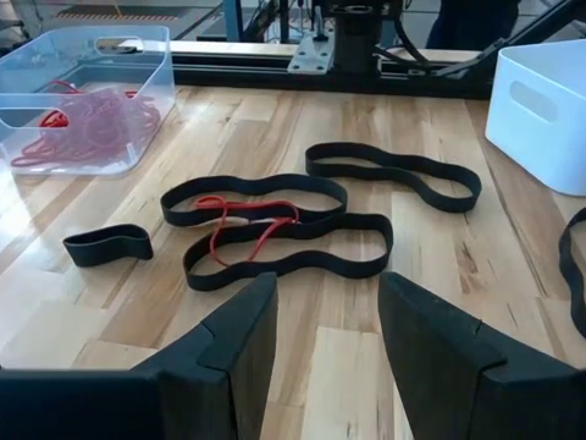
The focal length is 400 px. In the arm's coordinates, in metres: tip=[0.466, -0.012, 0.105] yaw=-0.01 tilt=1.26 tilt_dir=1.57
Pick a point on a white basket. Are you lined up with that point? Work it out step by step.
White basket: pixel (585, 121)
Where the gripper would land, going straight down: below the picture
Offset right in the picture ≈ 0.197 m
Offset up in the picture ≈ 0.194 m
Picture right, in the arm's axes = (cos(yaw), sin(yaw)) = (cos(-0.01), sin(-0.01)) = (1.000, -0.010)
Picture up, in the arm's axes = (-sin(yaw), cos(yaw)) = (0.010, 1.000)
Move = offset right · picture right + offset up · picture up = 0.197 · (1.000, -0.010) + 0.194 · (0.010, 1.000) = (0.199, 0.192) m
Target = tip + move = (0.466, -0.012) + (0.199, 0.192) = (0.665, 0.180) m
Length of the move = √(0.199² + 0.192²) = 0.277 m
Lined up (within 0.02 m)? 0.277 ≥ 0.02, so no
